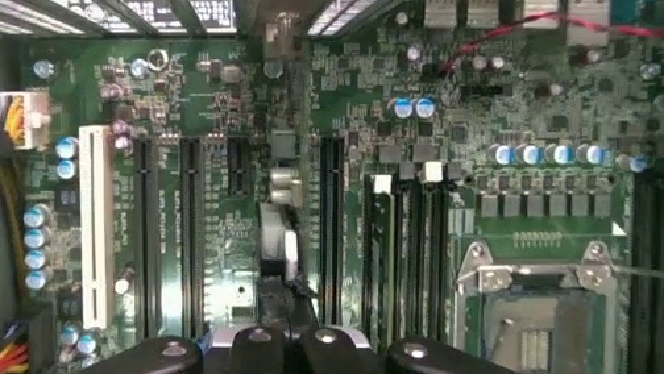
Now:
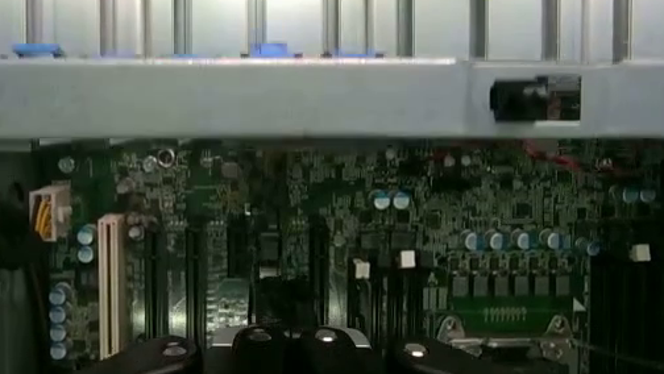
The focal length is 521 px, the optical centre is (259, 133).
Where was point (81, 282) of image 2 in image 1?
[61, 202]
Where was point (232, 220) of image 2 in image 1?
[233, 132]
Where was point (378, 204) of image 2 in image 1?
[399, 113]
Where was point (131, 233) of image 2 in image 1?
[117, 144]
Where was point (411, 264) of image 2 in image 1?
[437, 176]
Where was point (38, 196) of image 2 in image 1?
[9, 97]
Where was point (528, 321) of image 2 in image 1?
[563, 247]
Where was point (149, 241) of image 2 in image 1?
[138, 153]
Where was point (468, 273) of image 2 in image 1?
[497, 192]
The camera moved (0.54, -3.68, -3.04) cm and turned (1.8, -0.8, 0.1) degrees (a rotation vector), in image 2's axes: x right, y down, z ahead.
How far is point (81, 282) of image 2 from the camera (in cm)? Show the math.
Match in image 1: (61, 202)
Lens distortion: small
Without the rotation = (61, 202) rotated by (-1.8, 0.8, -0.1) degrees = (69, 219)
Parallax in y = 219 − 282 = -63 px
Pixels from centre = 219 − 133 = 86 px
Depth = (focal length × move down − pixels from centre × move ahead) / parallax = (521 × (-3.68) − 86 × (-3.04)) / (-63) = (-1917.28 − (-261.44)) / (-63) = -1655.84 / (-63) = 26.3 cm
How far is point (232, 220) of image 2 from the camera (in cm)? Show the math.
Match in image 1: (233, 132)
Lens distortion: small
Without the rotation = (233, 132) rotated by (-1.8, 0.8, -0.1) degrees = (240, 148)
Parallax in y = 148 − 220 = -72 px
Pixels from centre = 148 − 133 = 15 px
Depth = (focal length × move down − pixels from centre × move ahead) / parallax = (521 × (-3.68) − 15 × (-3.04)) / (-72) = (-1917.28 − (-45.6)) / (-72) = -1871.68 / (-72) = 26.0 cm
